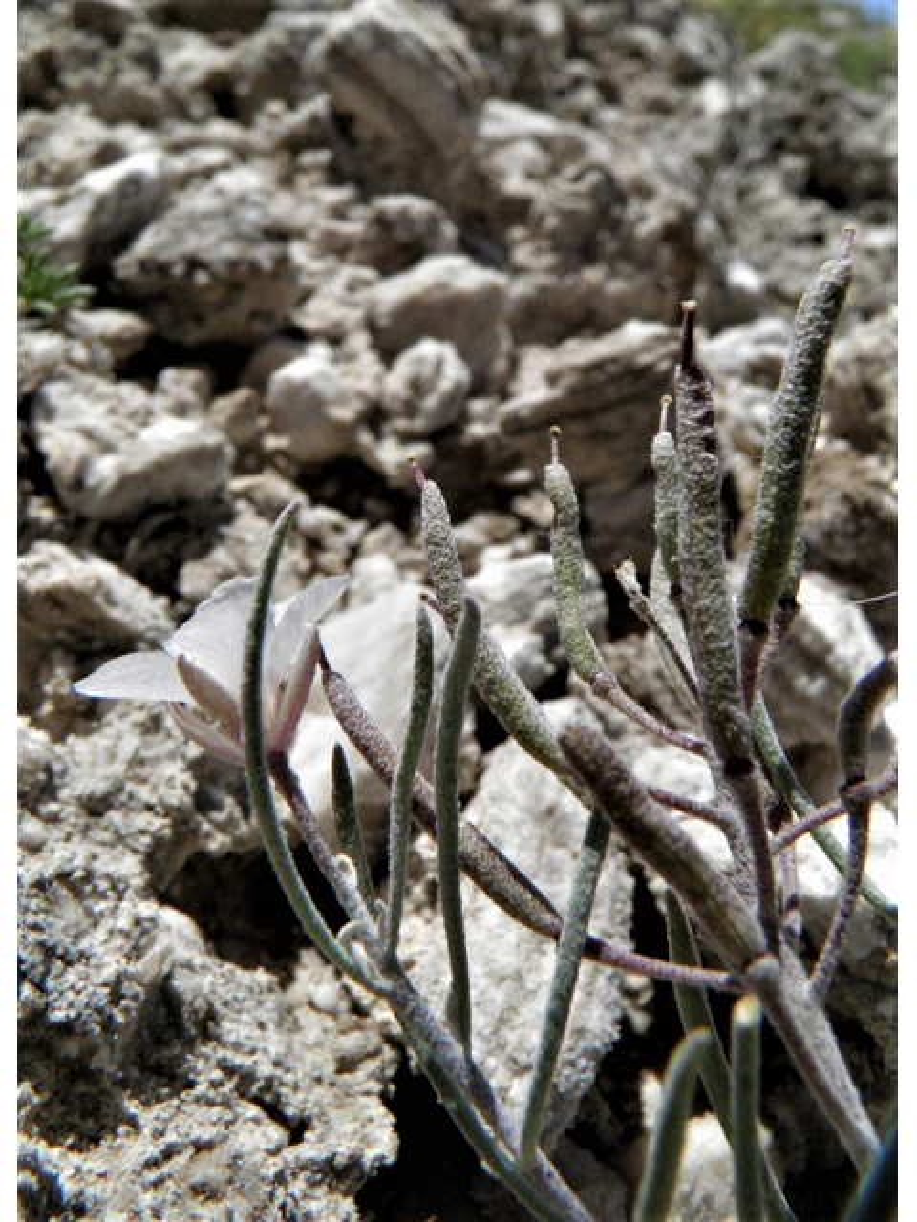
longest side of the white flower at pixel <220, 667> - 2 centimeters
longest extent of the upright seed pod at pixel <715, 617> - 4 centimeters
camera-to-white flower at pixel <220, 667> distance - 10 centimeters
